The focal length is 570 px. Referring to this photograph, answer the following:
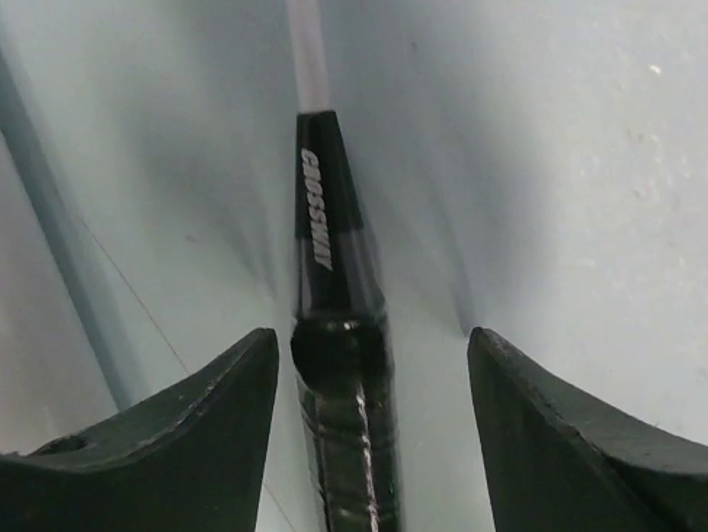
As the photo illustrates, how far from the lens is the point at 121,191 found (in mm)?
169

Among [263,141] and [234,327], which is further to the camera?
[234,327]

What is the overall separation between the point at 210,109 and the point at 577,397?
117 millimetres

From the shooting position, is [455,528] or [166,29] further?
[455,528]

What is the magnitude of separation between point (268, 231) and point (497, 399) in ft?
0.268

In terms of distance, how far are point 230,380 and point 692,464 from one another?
0.076 meters

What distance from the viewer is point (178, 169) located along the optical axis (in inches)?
6.43

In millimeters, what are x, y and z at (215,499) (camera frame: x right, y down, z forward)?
(-23, 39, 95)

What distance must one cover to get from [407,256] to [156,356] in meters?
0.089

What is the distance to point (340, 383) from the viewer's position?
13.7 cm

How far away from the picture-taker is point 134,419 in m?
0.088

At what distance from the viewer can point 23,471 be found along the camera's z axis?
46 mm

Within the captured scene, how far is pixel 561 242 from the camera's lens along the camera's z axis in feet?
0.497

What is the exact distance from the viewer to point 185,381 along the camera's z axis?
0.106 metres

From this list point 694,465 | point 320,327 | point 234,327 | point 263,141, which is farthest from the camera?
point 234,327

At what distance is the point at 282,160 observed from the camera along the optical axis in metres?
0.155

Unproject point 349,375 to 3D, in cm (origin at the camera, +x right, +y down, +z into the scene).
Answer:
(-0.1, 2.6, 13.6)

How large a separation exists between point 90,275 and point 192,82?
70 mm

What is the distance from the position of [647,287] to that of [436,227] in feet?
0.194

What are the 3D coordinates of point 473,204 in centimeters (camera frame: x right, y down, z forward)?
(3.2, -1.7, 15.3)

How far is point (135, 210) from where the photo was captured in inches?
6.71

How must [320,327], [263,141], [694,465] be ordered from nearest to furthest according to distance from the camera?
[694,465] < [320,327] < [263,141]
